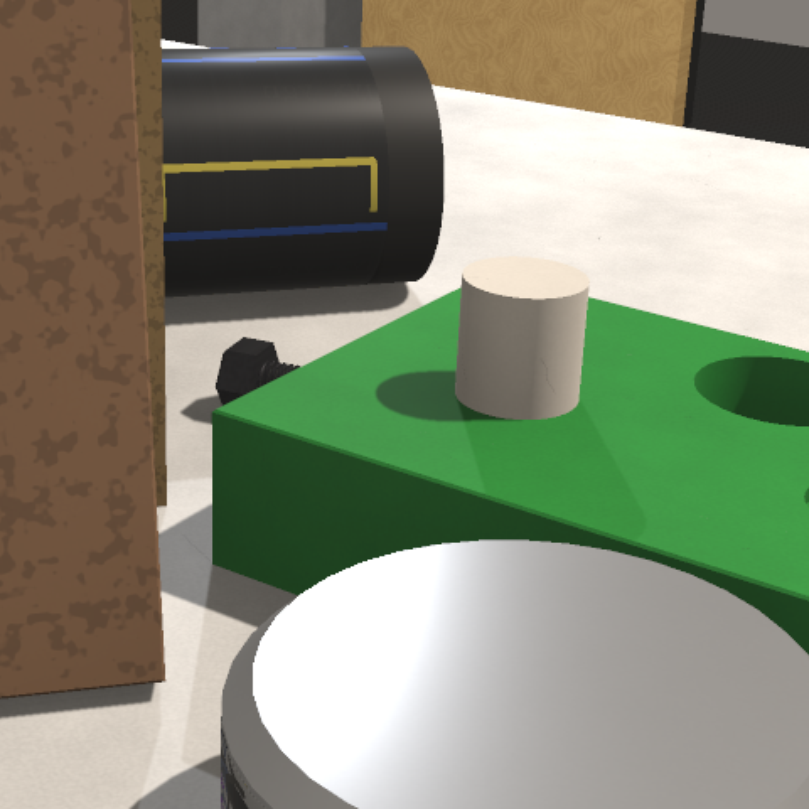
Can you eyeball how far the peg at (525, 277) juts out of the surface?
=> 2.4 cm.
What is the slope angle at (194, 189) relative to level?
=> 80°.
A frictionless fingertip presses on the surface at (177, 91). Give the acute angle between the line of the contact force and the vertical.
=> 35°.
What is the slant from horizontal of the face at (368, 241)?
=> 69°.
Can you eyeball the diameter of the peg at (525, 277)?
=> 2.4 cm.
